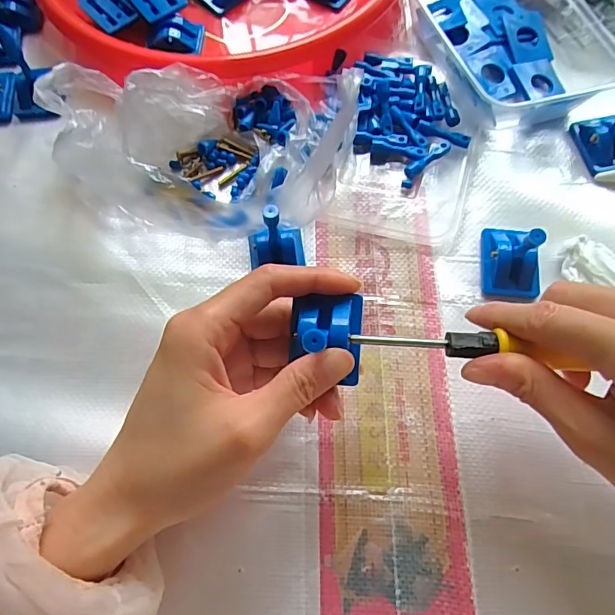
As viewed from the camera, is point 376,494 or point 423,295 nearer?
point 376,494

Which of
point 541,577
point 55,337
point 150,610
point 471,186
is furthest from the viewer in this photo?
point 471,186

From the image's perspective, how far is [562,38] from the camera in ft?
1.248

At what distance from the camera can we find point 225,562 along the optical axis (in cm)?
24.5

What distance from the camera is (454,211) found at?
32.7 centimetres

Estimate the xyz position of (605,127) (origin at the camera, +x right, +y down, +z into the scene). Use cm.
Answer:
(20.3, -12.2, 33.4)

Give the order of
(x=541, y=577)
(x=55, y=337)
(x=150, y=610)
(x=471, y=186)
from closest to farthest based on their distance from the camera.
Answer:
(x=150, y=610), (x=541, y=577), (x=55, y=337), (x=471, y=186)

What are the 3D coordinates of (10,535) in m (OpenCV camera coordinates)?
(-0.109, 0.084, 0.181)

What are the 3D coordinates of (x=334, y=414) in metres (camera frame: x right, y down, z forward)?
(0.013, 0.050, 0.232)

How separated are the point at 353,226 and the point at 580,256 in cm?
14.0

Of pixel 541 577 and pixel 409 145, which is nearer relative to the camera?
pixel 541 577

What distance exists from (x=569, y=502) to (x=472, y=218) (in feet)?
0.578

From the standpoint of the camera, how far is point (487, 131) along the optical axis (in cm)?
35.1

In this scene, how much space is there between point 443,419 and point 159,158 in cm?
25.2

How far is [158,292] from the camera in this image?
307 mm

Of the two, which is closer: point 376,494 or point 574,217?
point 376,494

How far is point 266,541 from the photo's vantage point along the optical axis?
0.249 meters

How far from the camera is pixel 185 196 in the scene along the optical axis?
32.5 centimetres

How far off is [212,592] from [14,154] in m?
0.321

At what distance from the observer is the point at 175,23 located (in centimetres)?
38.6

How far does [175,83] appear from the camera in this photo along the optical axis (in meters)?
0.322

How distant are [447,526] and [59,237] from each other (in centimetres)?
29.0

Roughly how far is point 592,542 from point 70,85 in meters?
0.418
